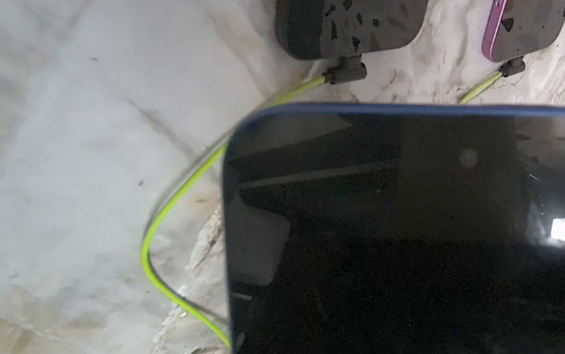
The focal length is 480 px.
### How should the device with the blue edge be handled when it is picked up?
It should be gripped gently by its edges, without pressing on the glossy dark face.

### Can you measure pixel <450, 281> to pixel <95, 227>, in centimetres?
16.0

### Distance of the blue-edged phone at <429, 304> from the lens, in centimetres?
7.4

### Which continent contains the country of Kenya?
Kenya is located in Africa.

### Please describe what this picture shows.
The picture shows a dark, glossy device with a blue edge in front of two other devices with green cables attached, all on a marble-patterned surface.

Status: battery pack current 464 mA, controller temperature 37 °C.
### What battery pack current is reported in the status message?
464 mA.

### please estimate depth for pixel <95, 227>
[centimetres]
20.5

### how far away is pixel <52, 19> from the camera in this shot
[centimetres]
15.6

